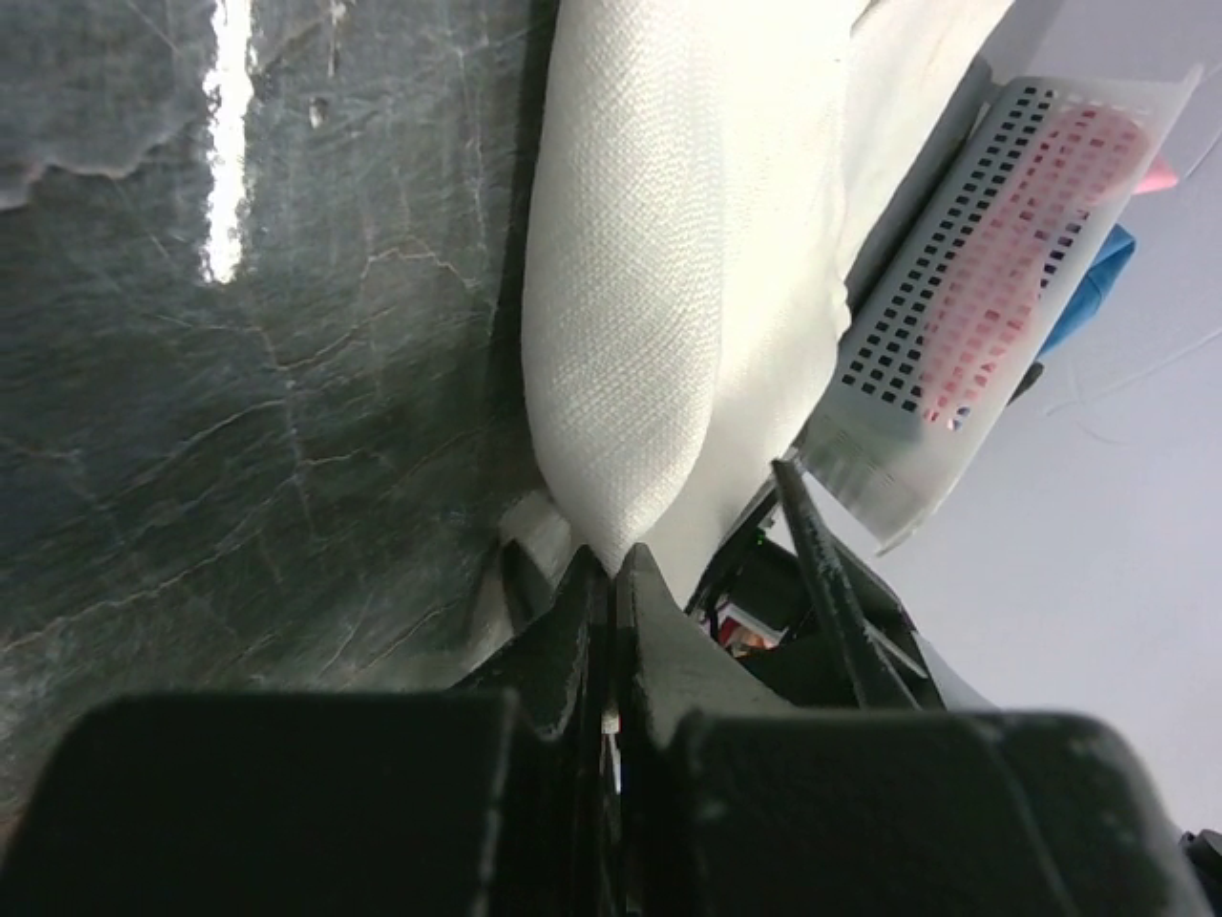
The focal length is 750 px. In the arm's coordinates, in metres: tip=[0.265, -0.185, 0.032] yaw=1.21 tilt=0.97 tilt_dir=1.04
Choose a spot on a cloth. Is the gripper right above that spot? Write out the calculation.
Cloth: at (694, 243)
Where the gripper would land: (501, 485)
Offset right in the image ≈ 0.034 m
Offset up in the image ≈ 0.052 m
Image right, in the arm's axes = (cos(yaw), sin(yaw)) = (cos(1.21), sin(1.21)) = (0.353, 0.936)
Image up, in the arm's axes = (-sin(yaw), cos(yaw)) = (-0.936, 0.353)
Move = offset right * image right + offset up * image up = 0.034 * (0.353, 0.936) + 0.052 * (-0.936, 0.353) = (-0.037, 0.050) m
Goal = tip + move = (0.265, -0.185) + (-0.037, 0.050) = (0.228, -0.135) m
Length of the move = sqrt((-0.037)^2 + 0.050^2) = 0.062 m
Lined up (within 0.02 m)? 0.062 >= 0.02, so no
